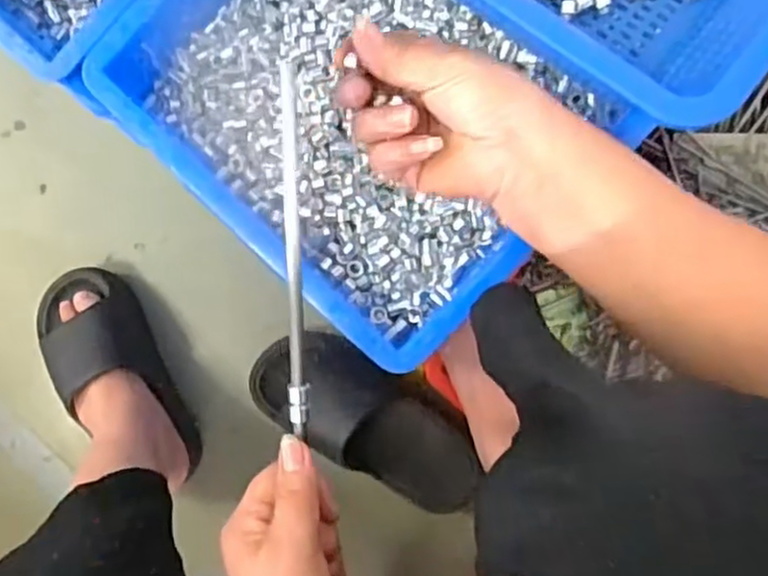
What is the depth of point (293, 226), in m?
0.363
